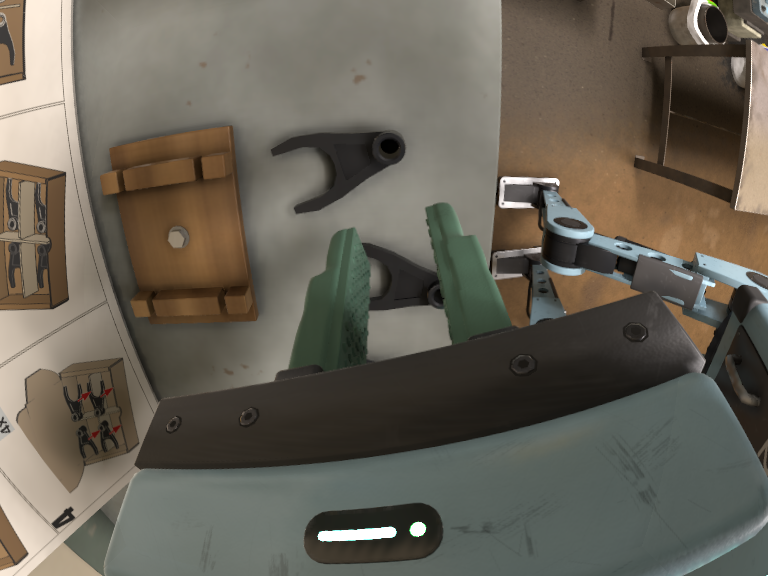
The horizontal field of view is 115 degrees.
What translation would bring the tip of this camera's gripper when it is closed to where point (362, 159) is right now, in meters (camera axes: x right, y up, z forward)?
(-0.016, 0.047, 0.041)

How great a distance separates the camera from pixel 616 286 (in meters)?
1.24

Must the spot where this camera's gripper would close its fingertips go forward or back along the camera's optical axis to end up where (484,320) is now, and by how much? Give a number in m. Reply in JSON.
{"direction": "back", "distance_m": 0.066}

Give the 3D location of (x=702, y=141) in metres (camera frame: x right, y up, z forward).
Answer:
(1.184, 0.545, 0.995)

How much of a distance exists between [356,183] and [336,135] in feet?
0.09

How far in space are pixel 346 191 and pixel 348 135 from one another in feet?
0.10

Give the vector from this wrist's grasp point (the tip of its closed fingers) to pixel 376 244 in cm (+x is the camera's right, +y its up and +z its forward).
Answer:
(-0.9, 0.6, 7.3)

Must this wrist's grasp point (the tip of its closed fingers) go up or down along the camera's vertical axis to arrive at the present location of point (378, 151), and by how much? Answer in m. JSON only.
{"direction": "up", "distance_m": 0.048}

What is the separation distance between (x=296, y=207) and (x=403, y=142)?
0.07 metres

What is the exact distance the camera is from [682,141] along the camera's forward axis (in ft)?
3.27

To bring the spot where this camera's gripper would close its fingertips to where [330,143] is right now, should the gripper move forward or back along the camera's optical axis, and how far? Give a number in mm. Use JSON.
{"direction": "forward", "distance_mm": 36}

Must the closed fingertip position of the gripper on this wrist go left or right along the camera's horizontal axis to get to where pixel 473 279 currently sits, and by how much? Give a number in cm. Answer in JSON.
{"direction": "right", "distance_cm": 1.9}

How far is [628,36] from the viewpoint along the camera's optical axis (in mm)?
835

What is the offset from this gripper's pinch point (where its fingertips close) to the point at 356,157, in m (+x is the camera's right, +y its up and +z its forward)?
(-0.019, 0.048, 0.040)

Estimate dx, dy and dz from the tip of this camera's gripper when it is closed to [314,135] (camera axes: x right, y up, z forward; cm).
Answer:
(-4.1, 5.9, 3.4)

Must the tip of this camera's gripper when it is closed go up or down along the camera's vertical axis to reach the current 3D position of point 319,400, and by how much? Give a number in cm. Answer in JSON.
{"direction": "down", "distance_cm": 4.0}

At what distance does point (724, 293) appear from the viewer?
1325 mm

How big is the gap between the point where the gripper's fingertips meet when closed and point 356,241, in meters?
0.02

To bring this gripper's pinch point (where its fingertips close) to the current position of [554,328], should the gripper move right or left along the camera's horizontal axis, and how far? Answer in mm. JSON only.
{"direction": "right", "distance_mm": 25}

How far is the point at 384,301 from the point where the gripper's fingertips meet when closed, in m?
0.09
